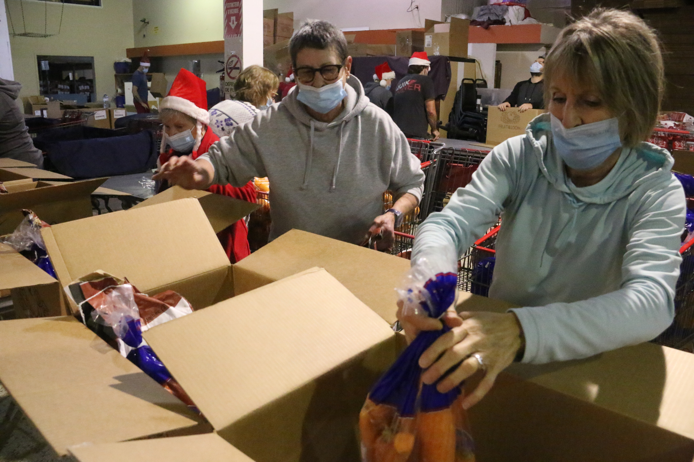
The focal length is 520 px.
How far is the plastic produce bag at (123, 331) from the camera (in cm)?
113.4
